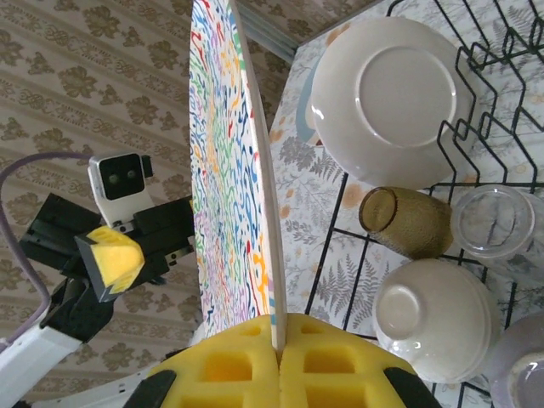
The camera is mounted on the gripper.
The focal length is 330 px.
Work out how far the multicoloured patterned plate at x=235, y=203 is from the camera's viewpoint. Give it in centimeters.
15.2 cm, roughly.
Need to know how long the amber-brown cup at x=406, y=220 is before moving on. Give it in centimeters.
Somewhere around 9.7 cm.
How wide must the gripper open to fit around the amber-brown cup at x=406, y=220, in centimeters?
Just about 6.2 cm.
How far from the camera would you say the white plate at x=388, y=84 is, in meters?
Somewhere near 0.348 m.
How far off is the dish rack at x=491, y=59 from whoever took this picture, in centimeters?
Roughly 39.4 cm.
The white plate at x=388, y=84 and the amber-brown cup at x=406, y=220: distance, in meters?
The distance is about 0.146 m.
